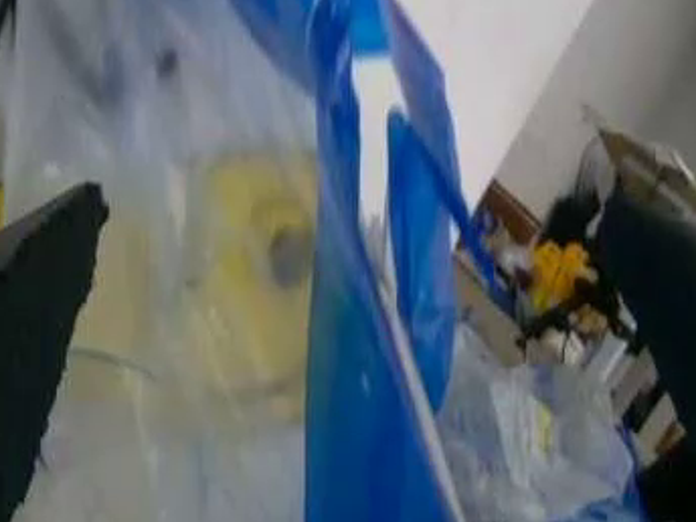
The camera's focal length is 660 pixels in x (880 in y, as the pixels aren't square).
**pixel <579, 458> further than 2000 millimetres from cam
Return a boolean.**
false

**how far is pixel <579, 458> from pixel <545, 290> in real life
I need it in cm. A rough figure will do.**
300

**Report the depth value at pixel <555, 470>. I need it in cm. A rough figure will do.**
105

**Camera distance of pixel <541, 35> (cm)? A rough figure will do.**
61

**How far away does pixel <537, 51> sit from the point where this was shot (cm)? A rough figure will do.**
62

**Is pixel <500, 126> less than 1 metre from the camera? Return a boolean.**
true

